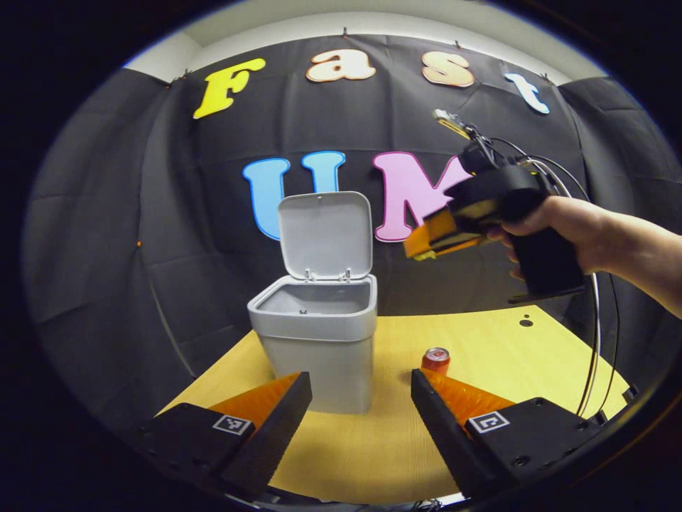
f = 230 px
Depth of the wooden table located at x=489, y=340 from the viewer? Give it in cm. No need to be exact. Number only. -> 56
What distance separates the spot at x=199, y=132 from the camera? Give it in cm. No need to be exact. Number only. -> 64
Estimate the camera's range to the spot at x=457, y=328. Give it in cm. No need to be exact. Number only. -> 66
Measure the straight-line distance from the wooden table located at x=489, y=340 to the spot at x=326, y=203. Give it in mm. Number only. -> 658
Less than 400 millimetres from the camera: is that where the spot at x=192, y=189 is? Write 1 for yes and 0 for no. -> 0
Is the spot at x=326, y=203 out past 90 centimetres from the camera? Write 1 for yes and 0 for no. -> 0
